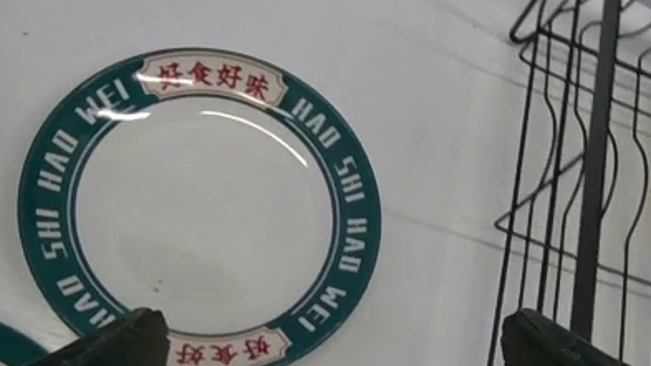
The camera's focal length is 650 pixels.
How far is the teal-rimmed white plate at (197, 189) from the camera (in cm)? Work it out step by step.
Physical size: about 20.1 cm
Opposite edges: (38, 132), (364, 290)
Size in the image = sqrt((364 - 38)^2 + (290 - 132)^2) = 362 px
Depth = focal length * physical size / size in the image = 650 * 20.1 / 362 = 36.1 cm
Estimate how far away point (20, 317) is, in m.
0.337
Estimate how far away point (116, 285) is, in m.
0.353
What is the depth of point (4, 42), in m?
0.380
